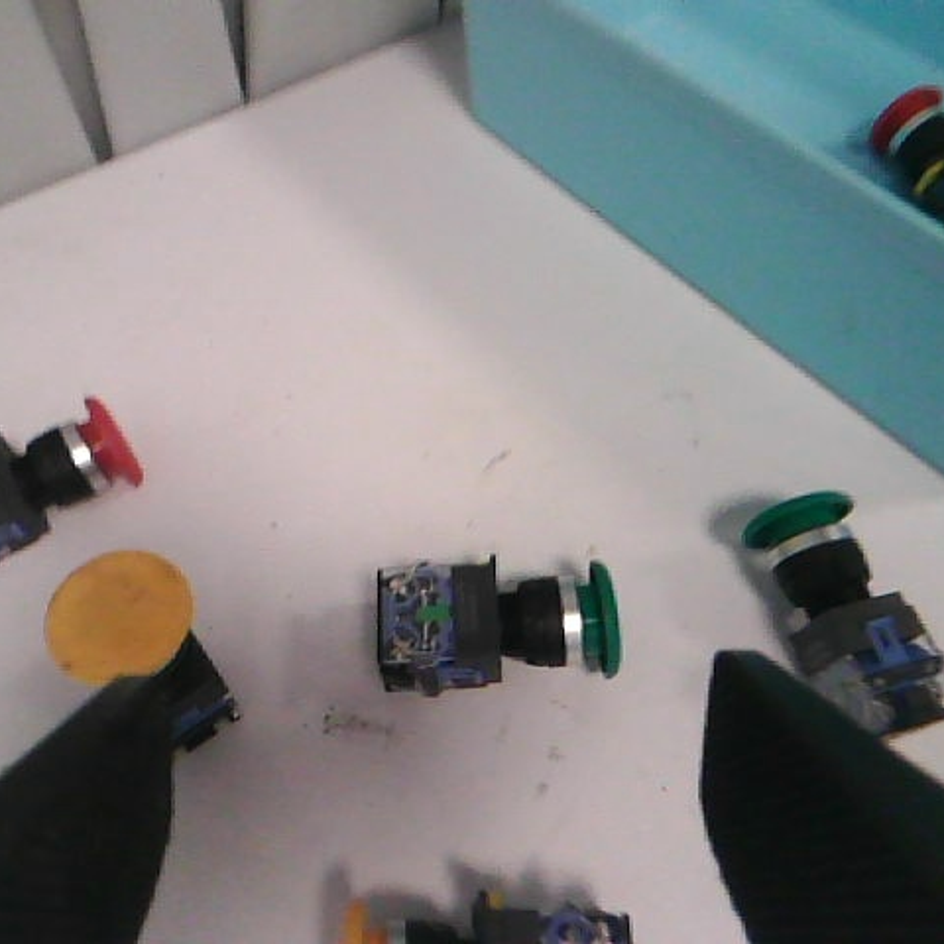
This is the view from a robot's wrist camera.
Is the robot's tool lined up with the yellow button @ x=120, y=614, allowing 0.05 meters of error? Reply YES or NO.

NO.

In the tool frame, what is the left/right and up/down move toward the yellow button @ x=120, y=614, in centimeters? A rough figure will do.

Left: 8 centimeters, down: 5 centimeters.

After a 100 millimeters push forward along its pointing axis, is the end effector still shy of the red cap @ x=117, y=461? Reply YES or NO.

YES.

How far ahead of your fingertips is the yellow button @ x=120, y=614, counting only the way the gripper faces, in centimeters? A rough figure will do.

11 centimeters.

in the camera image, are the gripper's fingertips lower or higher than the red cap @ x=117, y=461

Lower.

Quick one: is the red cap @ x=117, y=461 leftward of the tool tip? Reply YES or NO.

YES.

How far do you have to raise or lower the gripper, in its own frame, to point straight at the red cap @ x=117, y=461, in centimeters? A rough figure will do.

Down: 5 centimeters.

